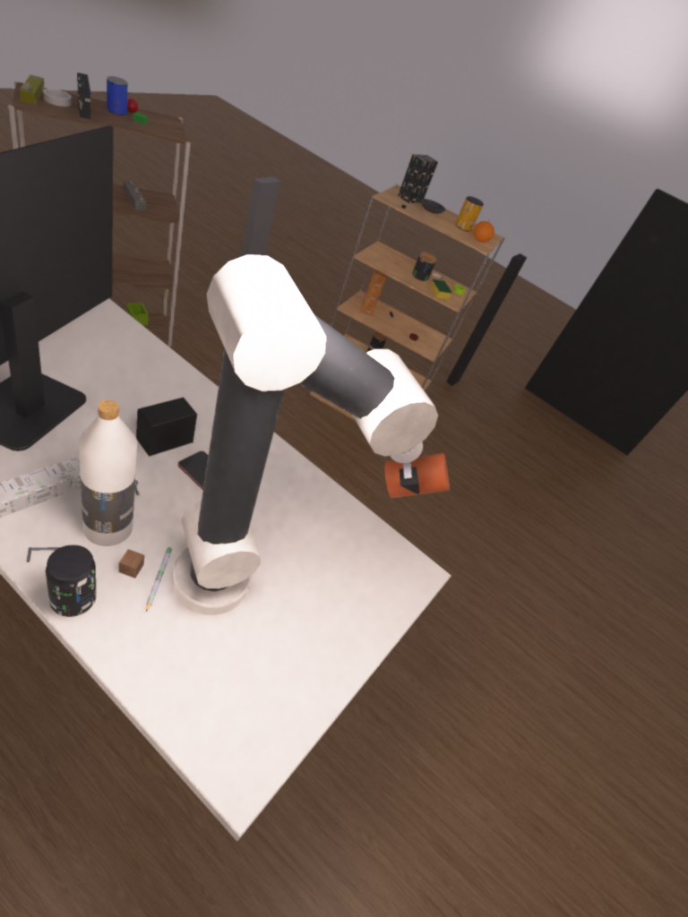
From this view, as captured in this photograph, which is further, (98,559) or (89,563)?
(98,559)

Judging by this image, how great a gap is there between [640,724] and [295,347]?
7.059ft

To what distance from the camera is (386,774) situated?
1.673 metres

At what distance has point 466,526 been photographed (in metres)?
2.514

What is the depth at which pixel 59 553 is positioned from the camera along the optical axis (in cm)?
87.2

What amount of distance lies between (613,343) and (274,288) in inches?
117.89

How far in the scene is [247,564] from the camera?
93.5cm

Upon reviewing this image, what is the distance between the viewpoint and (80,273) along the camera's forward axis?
3.854ft

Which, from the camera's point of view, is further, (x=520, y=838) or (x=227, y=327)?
(x=520, y=838)

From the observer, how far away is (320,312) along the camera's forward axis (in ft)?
11.332

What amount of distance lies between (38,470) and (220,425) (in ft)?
1.766

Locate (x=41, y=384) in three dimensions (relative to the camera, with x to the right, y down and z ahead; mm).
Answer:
(-640, -156, 1172)

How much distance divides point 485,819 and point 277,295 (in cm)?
172.6

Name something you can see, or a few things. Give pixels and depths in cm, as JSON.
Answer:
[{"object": "mug", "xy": [426, 475], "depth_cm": 101.9}, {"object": "monitor", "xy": [49, 268], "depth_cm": 107.9}]

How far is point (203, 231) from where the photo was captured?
374.4 centimetres

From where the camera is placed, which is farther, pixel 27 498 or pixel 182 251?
pixel 182 251

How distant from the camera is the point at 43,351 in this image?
1.342 meters

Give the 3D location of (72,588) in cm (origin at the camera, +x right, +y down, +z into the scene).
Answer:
(-42.4, 20.3, 86.2)
